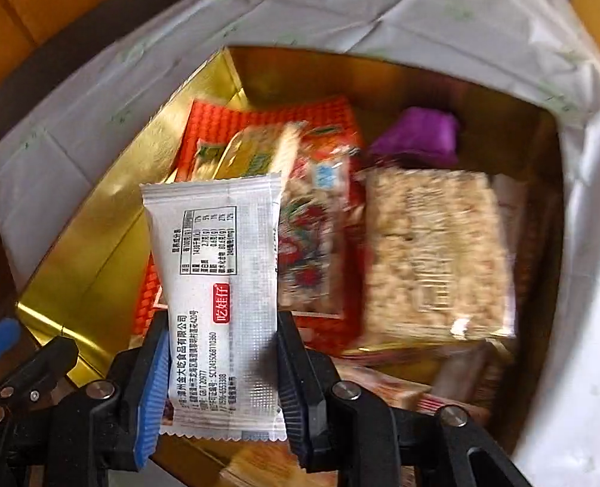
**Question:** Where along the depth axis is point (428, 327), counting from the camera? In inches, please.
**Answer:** 5.9 in.

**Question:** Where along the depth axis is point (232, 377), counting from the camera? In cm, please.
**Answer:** Point (232, 377) sits about 10.8 cm away.

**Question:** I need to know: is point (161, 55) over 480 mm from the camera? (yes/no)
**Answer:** No

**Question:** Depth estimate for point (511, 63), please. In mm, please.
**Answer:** Around 286 mm.

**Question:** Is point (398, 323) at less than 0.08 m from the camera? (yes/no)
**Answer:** No

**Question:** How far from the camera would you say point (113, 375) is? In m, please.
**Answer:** Close to 0.080 m.

